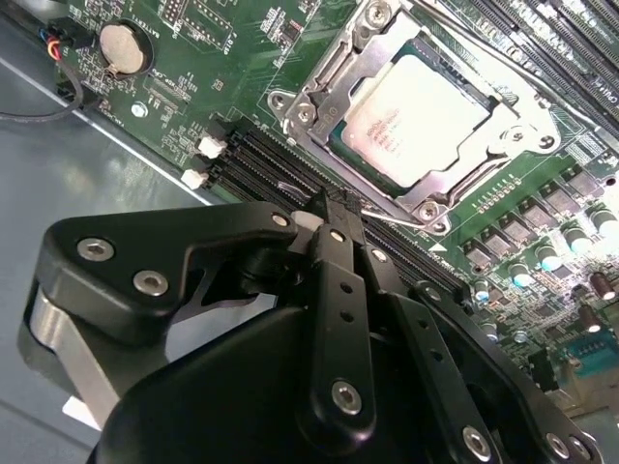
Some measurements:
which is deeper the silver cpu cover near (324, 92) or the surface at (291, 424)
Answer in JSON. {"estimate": "silver cpu cover near (324, 92)"}
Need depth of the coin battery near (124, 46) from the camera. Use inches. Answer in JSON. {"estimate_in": 6}
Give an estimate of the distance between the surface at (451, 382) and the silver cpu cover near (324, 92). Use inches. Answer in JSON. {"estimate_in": 5}
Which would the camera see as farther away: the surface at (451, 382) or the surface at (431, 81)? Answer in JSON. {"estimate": "surface at (431, 81)"}
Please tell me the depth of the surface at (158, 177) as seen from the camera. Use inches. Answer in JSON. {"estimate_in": 7}
